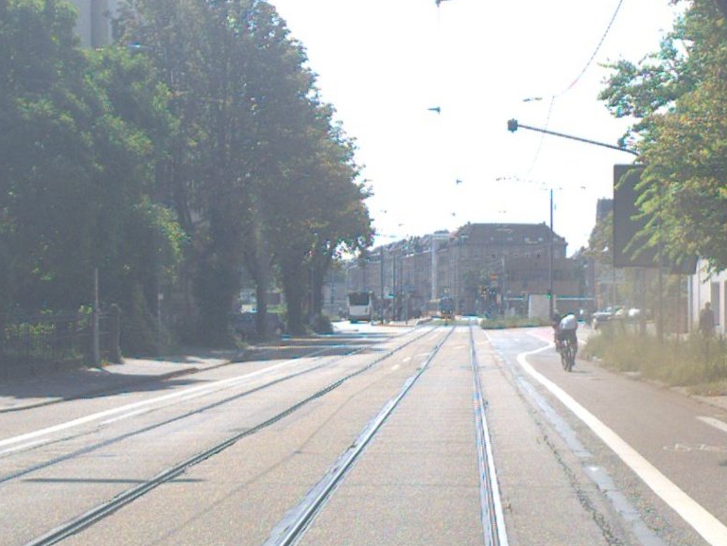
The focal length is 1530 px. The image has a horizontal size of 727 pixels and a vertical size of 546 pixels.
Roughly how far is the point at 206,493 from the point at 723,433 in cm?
831

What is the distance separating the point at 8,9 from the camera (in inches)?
1526

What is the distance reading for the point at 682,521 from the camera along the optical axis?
36.4 feet

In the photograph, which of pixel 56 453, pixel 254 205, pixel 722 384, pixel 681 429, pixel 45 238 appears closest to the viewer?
pixel 56 453

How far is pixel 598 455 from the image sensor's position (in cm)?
1568

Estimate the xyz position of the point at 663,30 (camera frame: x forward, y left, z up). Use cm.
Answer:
(4264, -844, 651)

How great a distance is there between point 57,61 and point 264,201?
2528 centimetres

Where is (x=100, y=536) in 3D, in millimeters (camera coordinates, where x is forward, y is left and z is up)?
(10630, 1794, -1718)

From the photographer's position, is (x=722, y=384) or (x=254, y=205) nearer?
(x=722, y=384)

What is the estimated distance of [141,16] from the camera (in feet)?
222

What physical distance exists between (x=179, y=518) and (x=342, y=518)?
121 centimetres

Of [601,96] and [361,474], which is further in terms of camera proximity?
[601,96]

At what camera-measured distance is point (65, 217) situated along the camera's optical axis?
36.9m

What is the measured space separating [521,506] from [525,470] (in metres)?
2.69

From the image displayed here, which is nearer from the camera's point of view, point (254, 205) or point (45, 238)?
point (45, 238)

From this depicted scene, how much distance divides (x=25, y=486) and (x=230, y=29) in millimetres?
53555

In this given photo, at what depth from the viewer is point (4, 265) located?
35.4 meters

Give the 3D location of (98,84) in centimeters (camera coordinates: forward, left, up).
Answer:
(4076, 689, 470)

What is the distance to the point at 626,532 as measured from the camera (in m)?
10.4

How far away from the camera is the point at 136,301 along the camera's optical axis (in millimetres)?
55064

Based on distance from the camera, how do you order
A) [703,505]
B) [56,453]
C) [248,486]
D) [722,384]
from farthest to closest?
[722,384] → [56,453] → [248,486] → [703,505]

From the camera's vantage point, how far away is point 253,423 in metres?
21.4

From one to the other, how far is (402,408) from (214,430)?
4787mm
